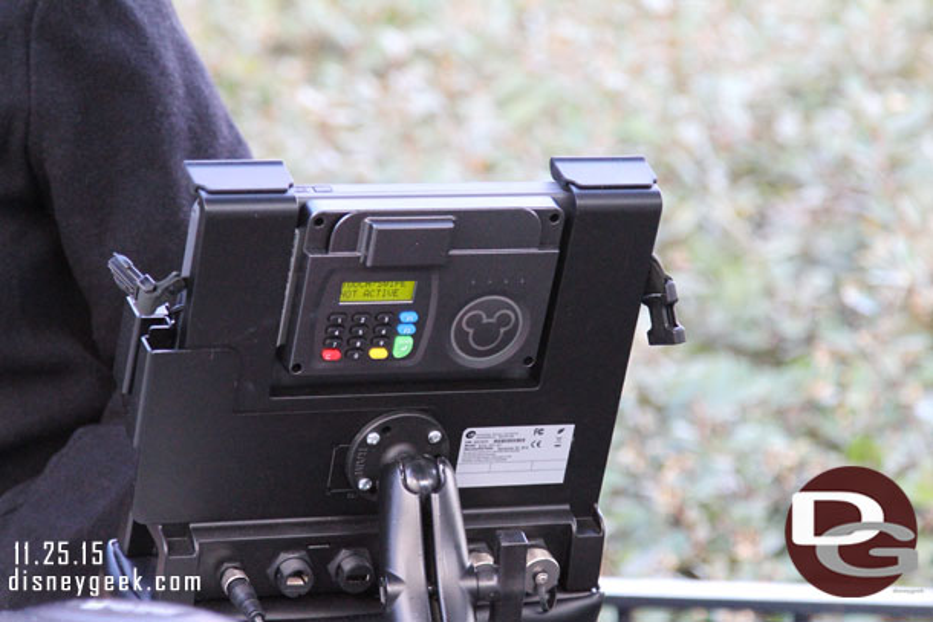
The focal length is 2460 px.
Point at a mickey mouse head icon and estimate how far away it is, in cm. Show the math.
Location: (487, 330)
Opposite edges: (458, 355), (517, 306)
Size in pixels = √((517 - 458)² + (355 - 306)²) = 77 px
Actual size ≈ 4.8 cm
Depth = focal length × actual size / size in pixels = 2460 × 4.8 / 77 = 153.4 cm
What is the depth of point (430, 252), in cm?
148.2
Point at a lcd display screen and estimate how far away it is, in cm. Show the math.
Location: (377, 292)
Opposite edges: (340, 292), (413, 291)
Size in pixels = √((413 - 340)² + (292 - 291)²) = 73 px
Actual size ≈ 4.5 cm
Depth = focal length × actual size / size in pixels = 2460 × 4.5 / 73 = 151.6 cm
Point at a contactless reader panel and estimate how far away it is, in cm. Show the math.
Location: (421, 288)
Opposite edges: (286, 306), (555, 266)
Size in pixels = √((555 - 286)² + (306 - 266)²) = 272 px
Actual size ≈ 16.7 cm
Depth = focal length × actual size / size in pixels = 2460 × 16.7 / 272 = 151.0 cm
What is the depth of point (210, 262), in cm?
146.7
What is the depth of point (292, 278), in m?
1.48
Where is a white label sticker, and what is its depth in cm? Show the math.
Location: (514, 456)
Opposite edges: (458, 462), (569, 448)
Size in pixels = √((569 - 458)² + (462 - 448)²) = 112 px
Actual size ≈ 7.3 cm
Depth = focal length × actual size / size in pixels = 2460 × 7.3 / 112 = 160.3 cm
